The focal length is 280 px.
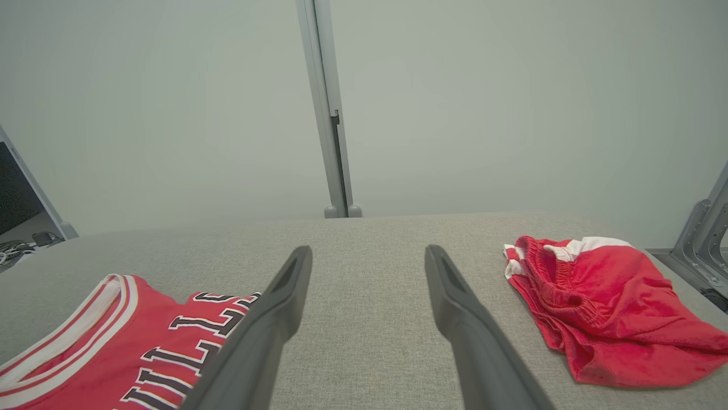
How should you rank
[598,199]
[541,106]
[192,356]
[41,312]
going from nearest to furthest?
[192,356], [41,312], [541,106], [598,199]

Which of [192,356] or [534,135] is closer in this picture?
[192,356]

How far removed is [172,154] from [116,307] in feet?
2.16

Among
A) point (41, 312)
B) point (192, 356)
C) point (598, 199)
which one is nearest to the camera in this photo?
point (192, 356)

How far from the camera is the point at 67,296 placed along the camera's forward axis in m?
0.37

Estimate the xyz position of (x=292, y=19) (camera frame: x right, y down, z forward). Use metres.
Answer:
(-0.152, -0.466, 0.622)

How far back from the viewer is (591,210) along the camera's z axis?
768 millimetres

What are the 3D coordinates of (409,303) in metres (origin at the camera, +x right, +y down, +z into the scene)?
(0.053, 0.081, 0.299)

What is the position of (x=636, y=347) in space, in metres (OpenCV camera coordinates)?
(0.226, 0.097, 0.217)

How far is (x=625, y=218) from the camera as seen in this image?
774 mm

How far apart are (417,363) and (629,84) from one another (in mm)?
808

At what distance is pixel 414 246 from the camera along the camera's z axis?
0.40m

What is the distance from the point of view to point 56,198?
942mm

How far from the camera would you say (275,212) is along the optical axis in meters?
0.89

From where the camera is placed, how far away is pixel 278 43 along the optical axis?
65.0cm

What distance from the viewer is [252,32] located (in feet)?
2.11

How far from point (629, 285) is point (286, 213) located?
80.6cm

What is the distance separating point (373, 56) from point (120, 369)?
27.36 inches

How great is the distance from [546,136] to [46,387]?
934mm

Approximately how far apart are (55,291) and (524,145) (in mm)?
956

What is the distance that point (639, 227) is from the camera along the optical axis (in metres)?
0.78

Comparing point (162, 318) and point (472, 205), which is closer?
point (162, 318)

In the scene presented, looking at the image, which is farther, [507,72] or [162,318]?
[507,72]
